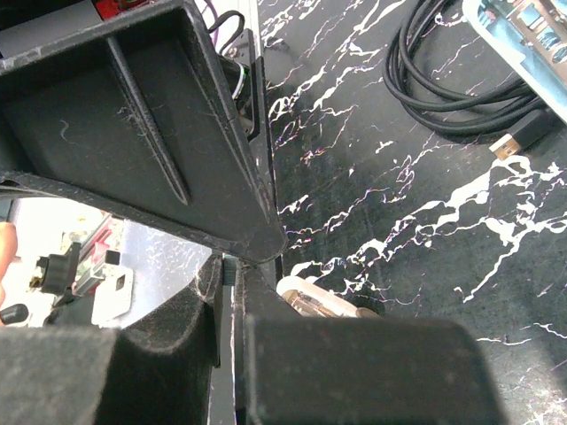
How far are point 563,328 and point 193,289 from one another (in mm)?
192

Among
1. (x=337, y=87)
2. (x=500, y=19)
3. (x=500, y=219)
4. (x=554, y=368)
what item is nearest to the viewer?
(x=500, y=19)

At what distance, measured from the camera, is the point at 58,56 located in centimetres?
8.8

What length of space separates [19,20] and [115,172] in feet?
0.15

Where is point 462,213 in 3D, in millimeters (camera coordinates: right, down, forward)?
(112, 1, 251)

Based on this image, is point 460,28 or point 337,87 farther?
point 337,87

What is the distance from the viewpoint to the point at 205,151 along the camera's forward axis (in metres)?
0.12

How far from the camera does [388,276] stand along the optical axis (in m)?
0.28

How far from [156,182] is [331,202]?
0.807ft

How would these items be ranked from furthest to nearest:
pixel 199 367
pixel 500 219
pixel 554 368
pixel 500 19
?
pixel 500 219 → pixel 554 368 → pixel 500 19 → pixel 199 367

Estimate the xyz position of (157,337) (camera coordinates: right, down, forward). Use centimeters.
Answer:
(-2.2, 2.2, 6.6)

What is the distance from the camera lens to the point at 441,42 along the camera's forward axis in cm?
29.8

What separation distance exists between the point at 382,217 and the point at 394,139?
63 millimetres

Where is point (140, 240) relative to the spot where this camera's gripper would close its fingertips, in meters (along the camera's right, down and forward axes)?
(-0.253, 0.034, 0.564)

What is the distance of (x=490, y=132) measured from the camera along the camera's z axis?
251mm

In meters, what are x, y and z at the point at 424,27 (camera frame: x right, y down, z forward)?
(0.110, -0.145, 0.311)

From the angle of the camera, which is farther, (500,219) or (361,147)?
(361,147)

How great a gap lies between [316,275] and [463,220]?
0.424ft

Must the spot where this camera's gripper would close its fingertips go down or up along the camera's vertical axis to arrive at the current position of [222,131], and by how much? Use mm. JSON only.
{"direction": "up", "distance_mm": 44}

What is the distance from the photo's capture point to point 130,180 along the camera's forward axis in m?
0.11

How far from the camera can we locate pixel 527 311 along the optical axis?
21.1cm

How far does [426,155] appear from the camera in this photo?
0.927 feet

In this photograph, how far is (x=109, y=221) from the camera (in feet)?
2.88

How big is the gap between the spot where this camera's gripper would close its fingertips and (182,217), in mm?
39

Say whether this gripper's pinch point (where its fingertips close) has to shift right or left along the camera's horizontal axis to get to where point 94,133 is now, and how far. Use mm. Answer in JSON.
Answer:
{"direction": "left", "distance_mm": 32}
